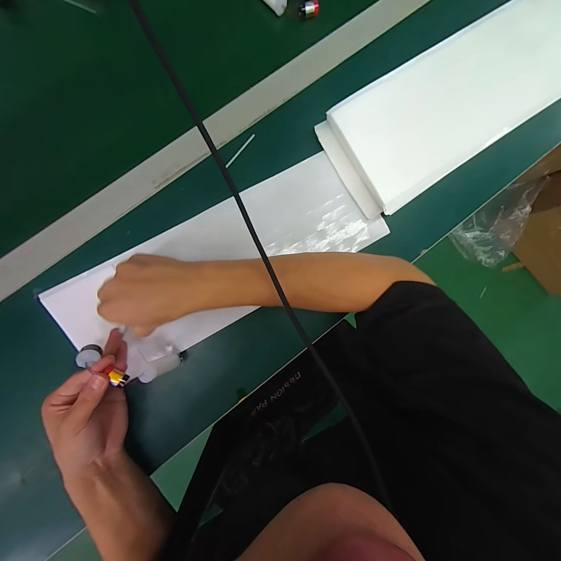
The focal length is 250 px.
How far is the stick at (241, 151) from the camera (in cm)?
34.3
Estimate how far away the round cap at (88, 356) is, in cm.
27.9
